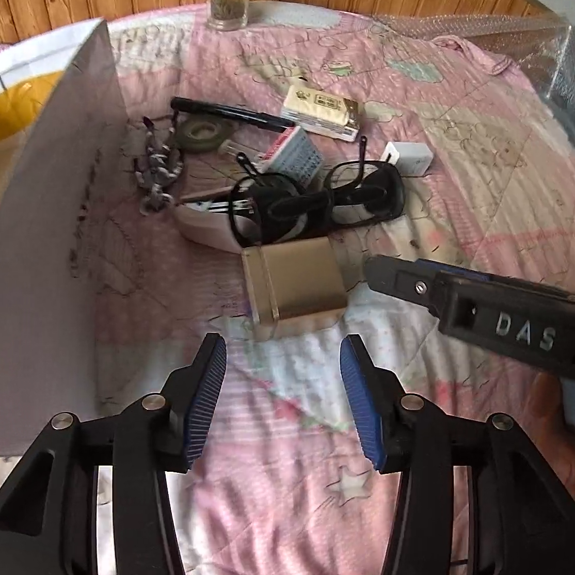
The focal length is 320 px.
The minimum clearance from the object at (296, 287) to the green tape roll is 13.5 cm.
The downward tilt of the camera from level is 66 degrees.
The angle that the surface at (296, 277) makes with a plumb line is 86 degrees.
